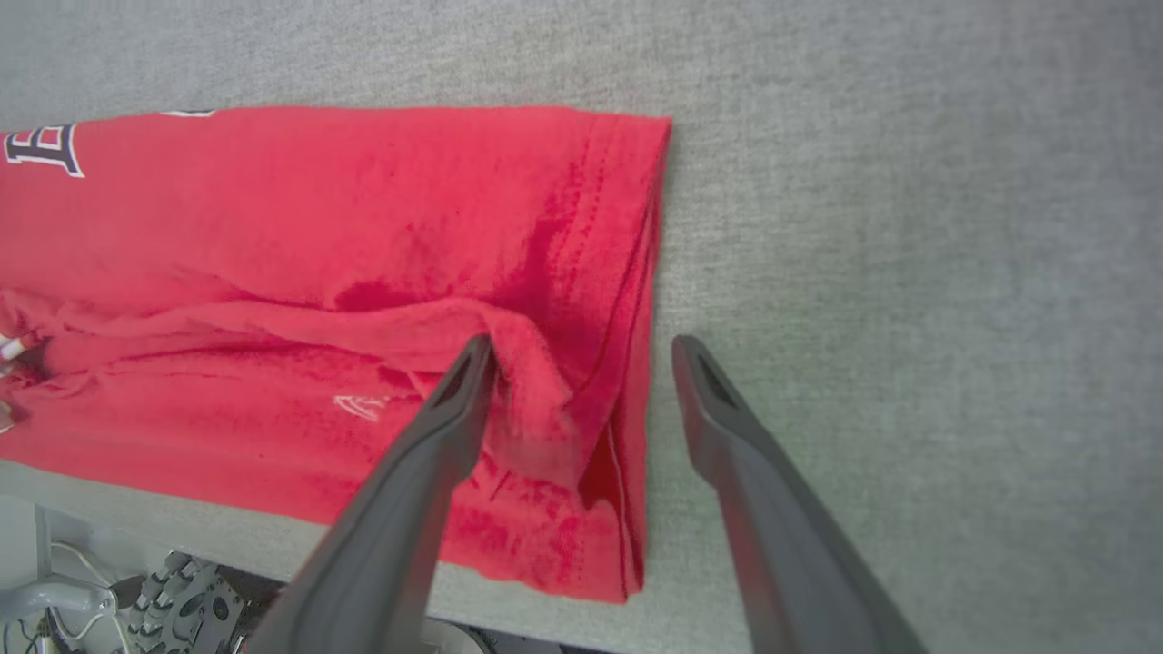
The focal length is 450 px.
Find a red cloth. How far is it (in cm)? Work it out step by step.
Pixel: (264, 257)
Endpoints: (312, 520), (336, 109)
Size in the image = √((336 − 312)² + (520 − 109)²) = 412 px
Actual size ≈ 13.6 cm
Depth = focal length × actual size ÷ size in the image = 450 × 13.6 ÷ 412 = 14.9 cm
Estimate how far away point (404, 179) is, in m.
0.12
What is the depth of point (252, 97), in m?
0.15
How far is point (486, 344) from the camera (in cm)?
10.5
